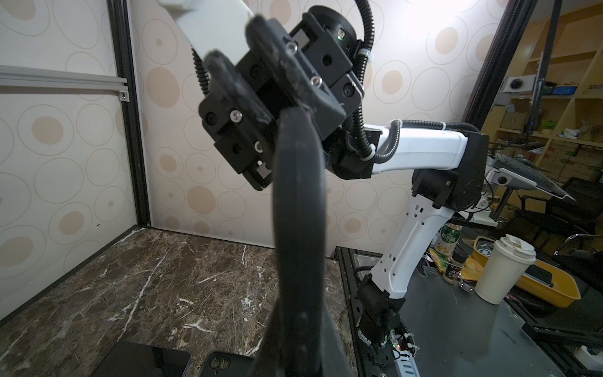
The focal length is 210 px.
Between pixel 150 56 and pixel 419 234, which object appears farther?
pixel 150 56

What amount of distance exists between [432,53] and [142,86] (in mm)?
846

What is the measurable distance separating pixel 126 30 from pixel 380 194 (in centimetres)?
88.1

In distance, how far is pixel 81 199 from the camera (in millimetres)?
563

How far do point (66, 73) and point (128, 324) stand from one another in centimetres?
52.7

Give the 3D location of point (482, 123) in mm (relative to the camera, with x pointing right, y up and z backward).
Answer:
(522, 173, -597)

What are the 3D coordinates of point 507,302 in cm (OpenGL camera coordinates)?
(67.3, -34.3, -67.6)

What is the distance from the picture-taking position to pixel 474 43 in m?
0.56

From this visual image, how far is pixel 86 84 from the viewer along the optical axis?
0.51 metres

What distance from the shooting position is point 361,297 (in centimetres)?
46.0

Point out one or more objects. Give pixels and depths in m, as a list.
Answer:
- slab [220,289]: 0.552 m

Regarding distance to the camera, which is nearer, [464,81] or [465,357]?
[465,357]

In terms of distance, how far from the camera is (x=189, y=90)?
2.101 ft

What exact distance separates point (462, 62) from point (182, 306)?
933 millimetres

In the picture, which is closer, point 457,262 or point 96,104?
point 96,104

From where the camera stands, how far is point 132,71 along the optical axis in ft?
2.02

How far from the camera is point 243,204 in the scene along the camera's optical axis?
2.504 ft

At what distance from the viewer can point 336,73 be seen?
0.14m
